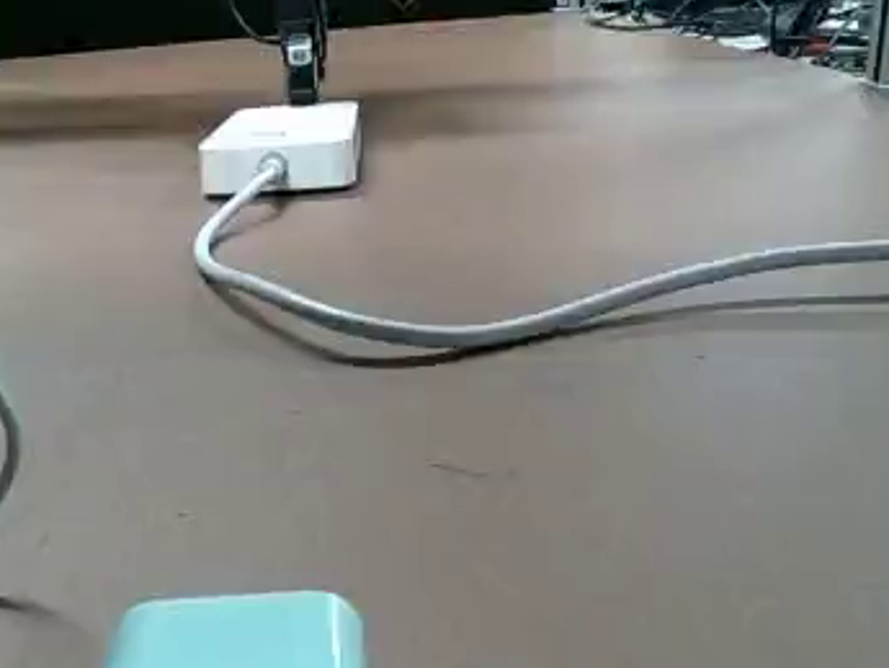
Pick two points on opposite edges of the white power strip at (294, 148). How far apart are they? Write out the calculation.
Real size ≈ 8.7 cm
Opposite edges: (202, 155), (359, 144)
Size in pixels = √((359 - 202)² + (155 - 144)²) = 157 px
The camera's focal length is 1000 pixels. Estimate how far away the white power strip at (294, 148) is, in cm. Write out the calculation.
Depth = focal length × real size / size in pixels = 1000 × 8.7 / 157 = 55.4 cm
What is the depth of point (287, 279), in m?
0.41
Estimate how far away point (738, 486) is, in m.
0.23
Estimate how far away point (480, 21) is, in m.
1.72
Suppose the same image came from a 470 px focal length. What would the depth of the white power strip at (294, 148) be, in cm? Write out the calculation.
Depth = focal length × real size / size in pixels = 470 × 8.7 / 157 = 26.0 cm
